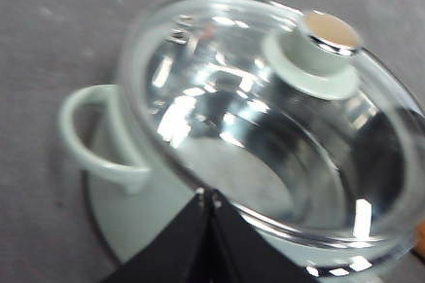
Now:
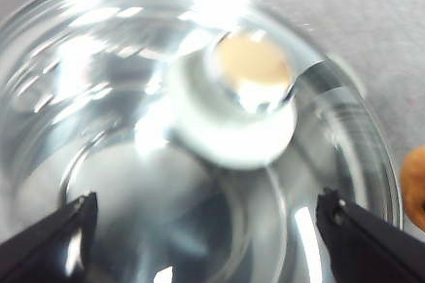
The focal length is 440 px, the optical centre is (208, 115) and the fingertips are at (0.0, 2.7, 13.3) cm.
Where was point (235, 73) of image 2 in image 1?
[319, 34]
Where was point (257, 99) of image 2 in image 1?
[333, 46]
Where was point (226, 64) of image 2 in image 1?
[313, 29]
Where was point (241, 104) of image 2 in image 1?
[323, 47]
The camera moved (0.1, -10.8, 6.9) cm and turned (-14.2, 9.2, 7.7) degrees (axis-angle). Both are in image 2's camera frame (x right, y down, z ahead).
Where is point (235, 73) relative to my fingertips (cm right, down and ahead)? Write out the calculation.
Match in image 1: (319, 34)
Lens distortion: small
With the camera's turn undone = (319, 34) rotated by (14.2, -9.2, -7.7) degrees = (232, -93)
Parallax in y = -93 - 73 = -166 px
Pixels from centre = -93 - 115 = -208 px
Depth = (focal length × move down - pixels from centre × move ahead) / parallax = (440 × (-10.8) - (-208) × 6.9) / (-166) = (-4752 - (-1435.2)) / (-166) = -3316.8 / (-166) = 20.0 cm
Right of the camera = (x - centre x) × depth / focal length = (235 - 208) × 20.0 / 440 = 1.2 cm
Down from the camera = (y - centre y) × depth / focal length = (73 - 115) × 20.0 / 440 = -1.9 cm
From the fingertips = (right, down, depth) - fingertips = (1.2, -1.9, 20.0) - (0.0, 2.7, 13.3) = (1.2, -4.6, 6.7) cm
Between the fingers? no
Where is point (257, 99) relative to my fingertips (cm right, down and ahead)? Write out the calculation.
Match in image 1: (333, 46)
Lens distortion: small
With the camera's turn undone = (333, 46) rotated by (14.2, -9.2, -7.7) degrees = (248, -81)
Parallax in y = -81 - 99 = -180 px
Pixels from centre = -81 - 115 = -196 px
Depth = (focal length × move down - pixels from centre × move ahead) / parallax = (440 × (-10.8) - (-196) × 6.9) / (-180) = (-4752 - (-1352.4)) / (-180) = -3399.6 / (-180) = 18.9 cm
Right of the camera = (x - centre x) × depth / focal length = (257 - 208) × 18.9 / 440 = 2.1 cm
Down from the camera = (y - centre y) × depth / focal length = (99 - 115) × 18.9 / 440 = -0.7 cm
From the fingertips = (right, down, depth) - fingertips = (2.1, -0.7, 18.9) - (0.0, 2.7, 13.3) = (2.1, -3.4, 5.6) cm
Between the fingers? no
